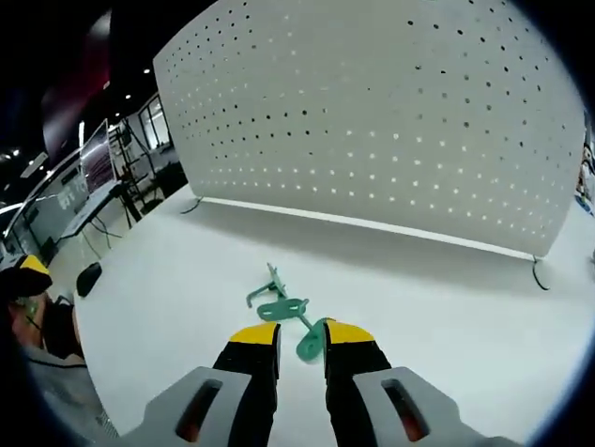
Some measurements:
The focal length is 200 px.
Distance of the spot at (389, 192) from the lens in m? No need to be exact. about 0.22 meters
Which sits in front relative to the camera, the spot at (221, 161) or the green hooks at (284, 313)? the green hooks at (284, 313)
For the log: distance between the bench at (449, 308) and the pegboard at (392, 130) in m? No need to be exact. about 0.19 meters
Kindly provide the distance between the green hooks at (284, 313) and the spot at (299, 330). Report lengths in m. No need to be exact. about 0.02 meters
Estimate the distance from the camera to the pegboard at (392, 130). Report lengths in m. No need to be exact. about 0.17 meters
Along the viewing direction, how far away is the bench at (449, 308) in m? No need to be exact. about 0.14 meters
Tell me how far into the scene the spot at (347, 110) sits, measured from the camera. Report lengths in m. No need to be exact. about 0.18 meters
